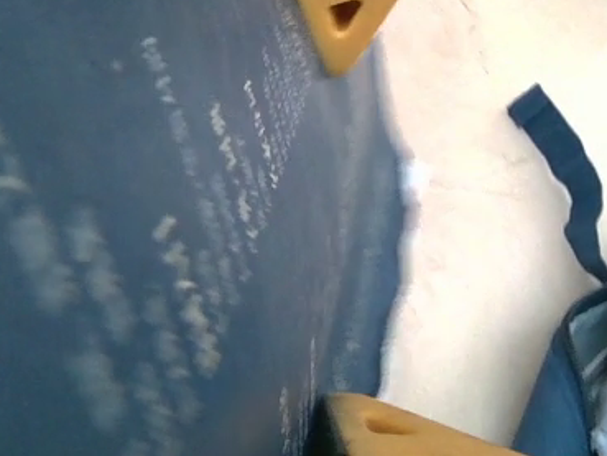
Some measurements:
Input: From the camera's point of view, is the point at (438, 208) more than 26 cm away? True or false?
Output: True
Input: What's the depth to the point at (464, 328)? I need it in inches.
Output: Roughly 12.5 in from the viewpoint.
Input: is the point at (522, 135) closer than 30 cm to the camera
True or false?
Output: False
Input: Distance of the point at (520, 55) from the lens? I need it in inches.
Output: The point at (520, 55) sits about 18.0 in away.
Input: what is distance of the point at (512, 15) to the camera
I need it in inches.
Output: Depth: 19.0 in.
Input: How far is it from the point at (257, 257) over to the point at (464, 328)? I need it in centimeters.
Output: Roughly 26.7 cm.
